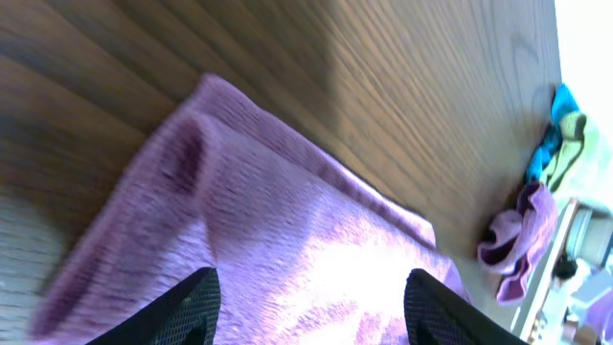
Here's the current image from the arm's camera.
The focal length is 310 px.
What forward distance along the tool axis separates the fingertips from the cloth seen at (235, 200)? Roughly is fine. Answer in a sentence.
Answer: The cloth seen at (235, 200) lies ahead of the gripper tips, along the gripper axis, by 4 centimetres.
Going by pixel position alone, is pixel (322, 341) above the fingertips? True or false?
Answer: False.
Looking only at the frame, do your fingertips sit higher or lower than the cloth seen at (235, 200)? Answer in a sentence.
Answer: The fingertips are lower in the frame.
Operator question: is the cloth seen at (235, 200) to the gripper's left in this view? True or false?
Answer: True.
